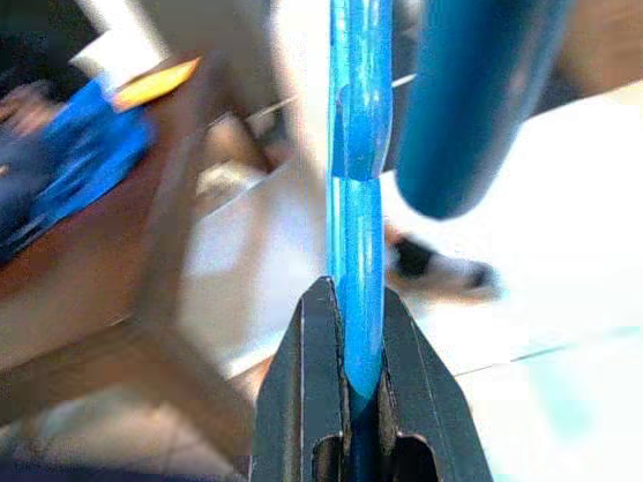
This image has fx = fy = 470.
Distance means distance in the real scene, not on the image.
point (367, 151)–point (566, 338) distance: 37.3 in.
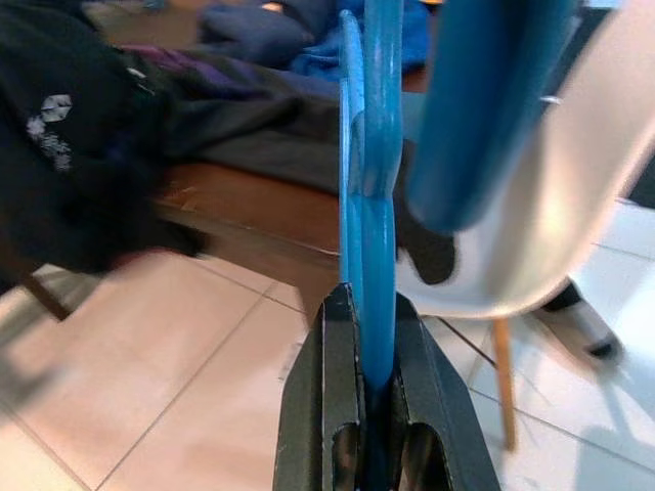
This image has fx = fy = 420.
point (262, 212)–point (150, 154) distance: 4.7 in.
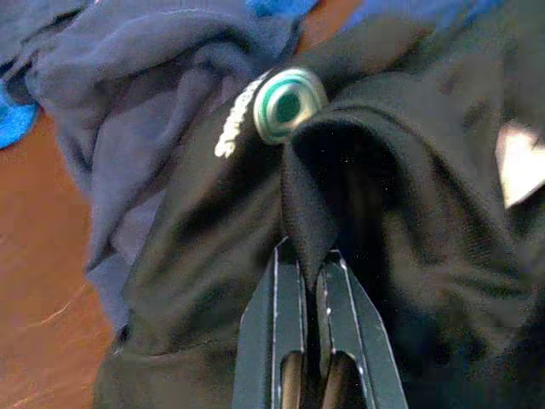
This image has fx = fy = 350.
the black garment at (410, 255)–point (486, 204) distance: 0.9 in.
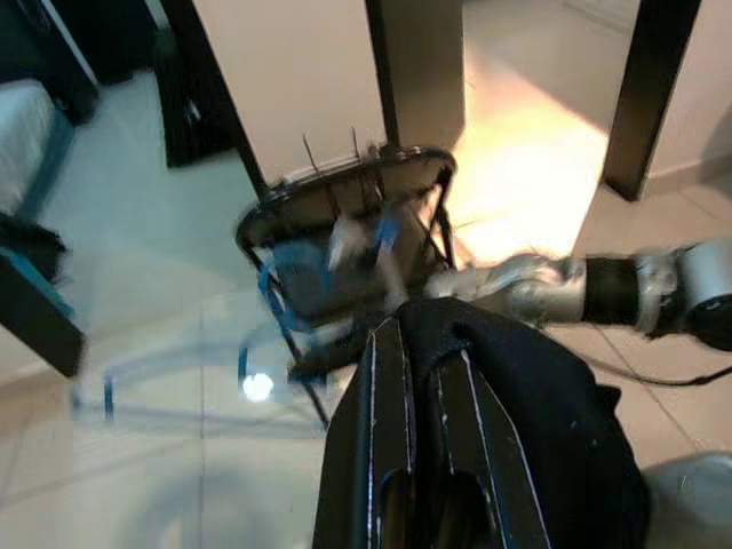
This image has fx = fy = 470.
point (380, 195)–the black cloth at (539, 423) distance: 31.0 in.
